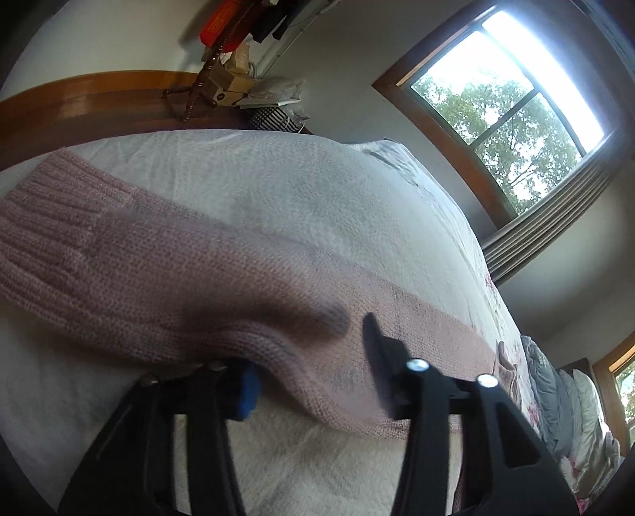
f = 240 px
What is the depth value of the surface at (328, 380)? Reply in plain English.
The distance between the lens and the surface at (328, 380) is 11.8 centimeters.
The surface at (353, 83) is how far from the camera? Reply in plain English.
The estimated depth of the surface at (353, 83) from the camera is 146.3 centimeters.
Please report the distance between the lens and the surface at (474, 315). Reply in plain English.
In this image, the depth of the surface at (474, 315) is roughly 36.9 centimeters.
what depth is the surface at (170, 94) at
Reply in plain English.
The surface at (170, 94) is at a depth of 115.0 centimeters.
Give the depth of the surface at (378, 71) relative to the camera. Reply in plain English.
Looking through the camera, the surface at (378, 71) is about 134.9 centimeters away.
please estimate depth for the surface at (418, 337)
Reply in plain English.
As far as I can tell, the surface at (418, 337) is 19.4 centimeters from the camera.
